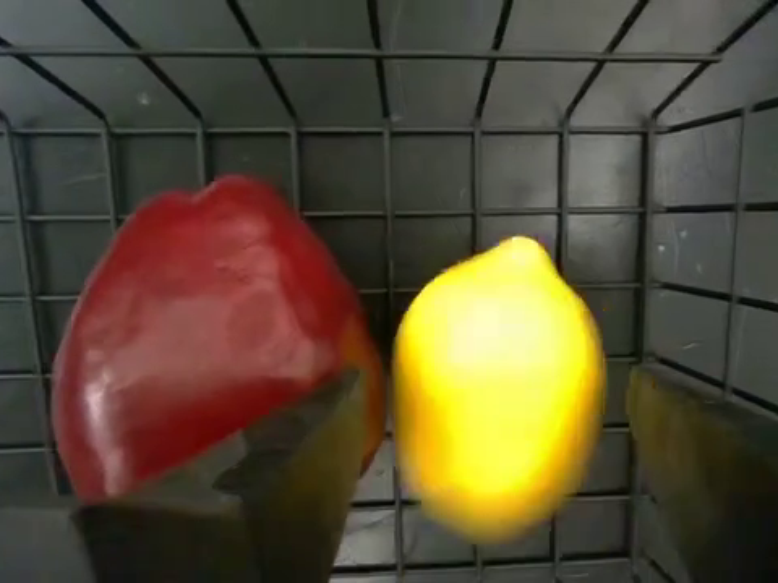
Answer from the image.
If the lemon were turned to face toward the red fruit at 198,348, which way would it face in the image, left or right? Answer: left
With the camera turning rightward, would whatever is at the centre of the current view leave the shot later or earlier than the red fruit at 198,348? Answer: later
